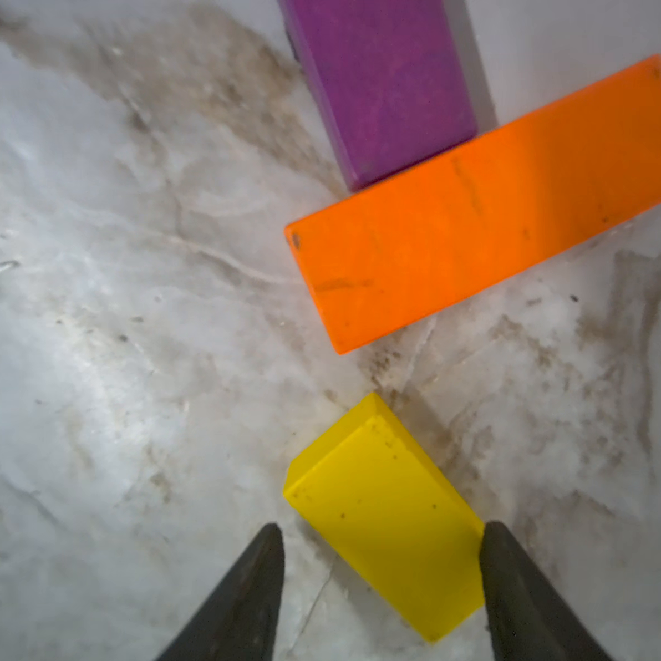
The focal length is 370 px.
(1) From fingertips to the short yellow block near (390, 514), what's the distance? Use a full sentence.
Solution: From the fingertips, the distance to the short yellow block near (390, 514) comes to 1.1cm.
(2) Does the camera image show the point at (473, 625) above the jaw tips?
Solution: No.
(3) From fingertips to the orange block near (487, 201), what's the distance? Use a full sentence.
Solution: From the fingertips, the distance to the orange block near (487, 201) comes to 8.1cm.
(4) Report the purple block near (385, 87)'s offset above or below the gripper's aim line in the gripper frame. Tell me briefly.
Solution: You'd move 9.5cm up.
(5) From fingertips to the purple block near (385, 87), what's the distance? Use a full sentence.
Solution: From the fingertips, the distance to the purple block near (385, 87) comes to 9.8cm.
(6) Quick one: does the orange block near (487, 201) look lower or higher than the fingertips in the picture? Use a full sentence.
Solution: The orange block near (487, 201) is higher in the picture.
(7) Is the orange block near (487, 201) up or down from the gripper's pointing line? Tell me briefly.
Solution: It's up.
